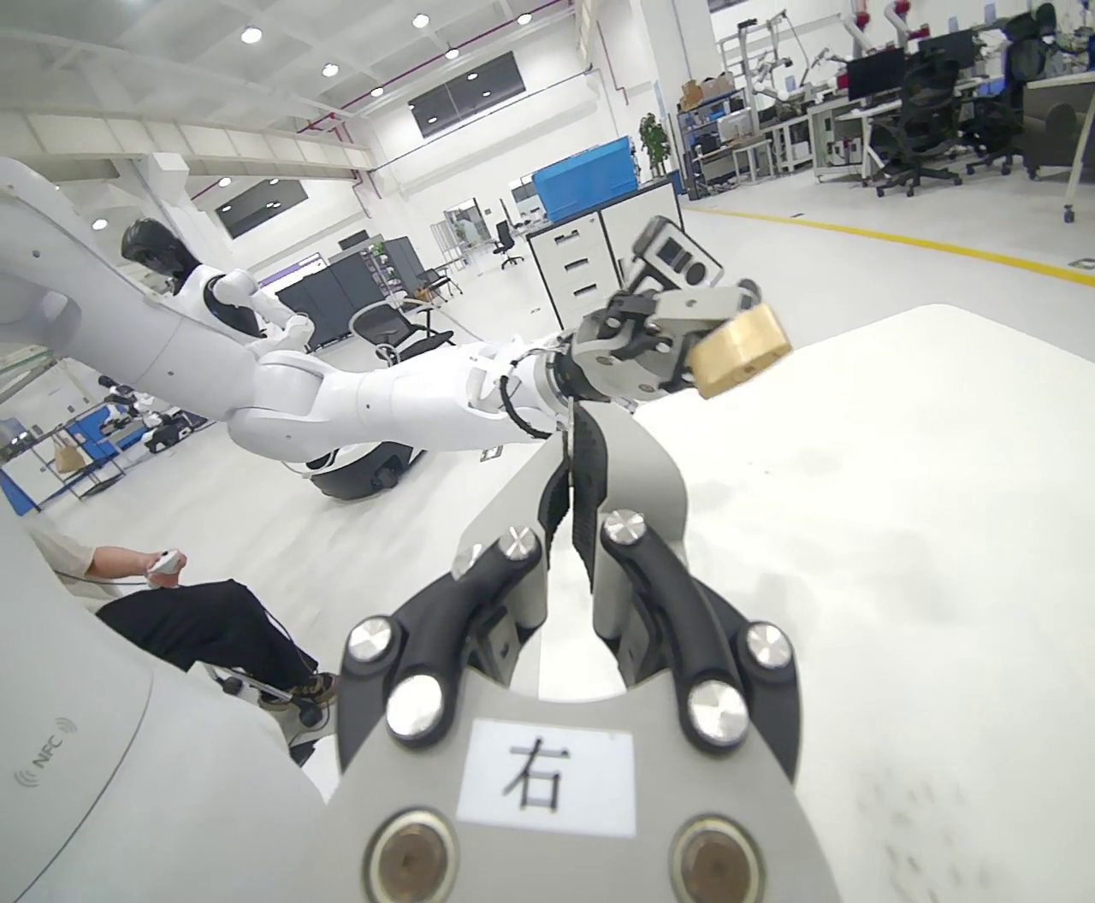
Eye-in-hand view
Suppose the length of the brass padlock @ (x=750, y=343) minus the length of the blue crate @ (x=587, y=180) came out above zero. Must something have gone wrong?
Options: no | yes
yes
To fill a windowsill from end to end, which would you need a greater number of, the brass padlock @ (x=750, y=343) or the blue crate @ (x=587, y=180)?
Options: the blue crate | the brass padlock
the brass padlock
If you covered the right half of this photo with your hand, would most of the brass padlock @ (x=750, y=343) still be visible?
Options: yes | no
no
